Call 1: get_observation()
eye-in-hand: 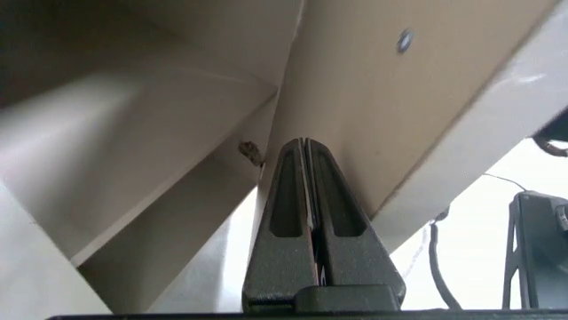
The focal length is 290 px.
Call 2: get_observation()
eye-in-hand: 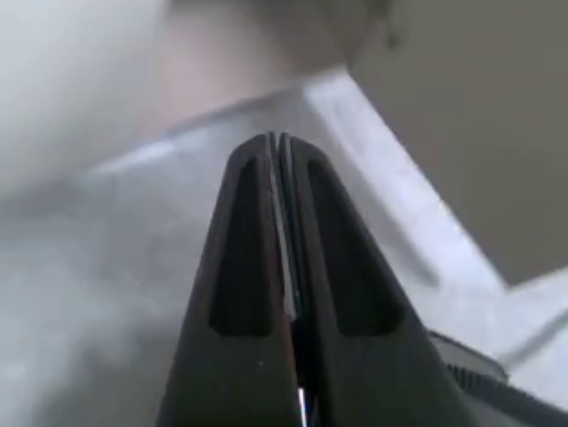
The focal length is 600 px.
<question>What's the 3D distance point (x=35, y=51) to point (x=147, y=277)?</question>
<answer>Around 40.3 centimeters.</answer>
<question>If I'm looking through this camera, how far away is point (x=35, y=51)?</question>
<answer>The depth is 43.3 centimeters.</answer>
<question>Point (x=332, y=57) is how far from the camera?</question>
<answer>84.9 centimeters or so.</answer>
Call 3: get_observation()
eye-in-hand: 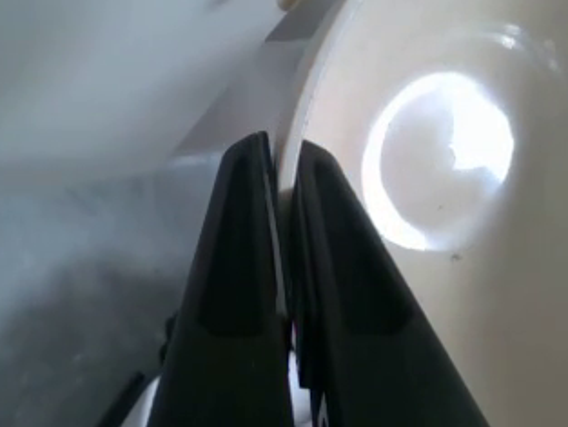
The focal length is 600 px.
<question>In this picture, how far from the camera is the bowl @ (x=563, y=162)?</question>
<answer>Looks like 17.9 centimeters.</answer>
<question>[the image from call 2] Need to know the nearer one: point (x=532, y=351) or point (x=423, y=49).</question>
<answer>The closer one is point (x=423, y=49).</answer>
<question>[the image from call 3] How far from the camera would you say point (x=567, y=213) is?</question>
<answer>Depth: 18.0 centimeters.</answer>
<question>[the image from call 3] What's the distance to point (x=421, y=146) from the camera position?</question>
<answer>The camera is 17.1 centimeters from point (x=421, y=146).</answer>
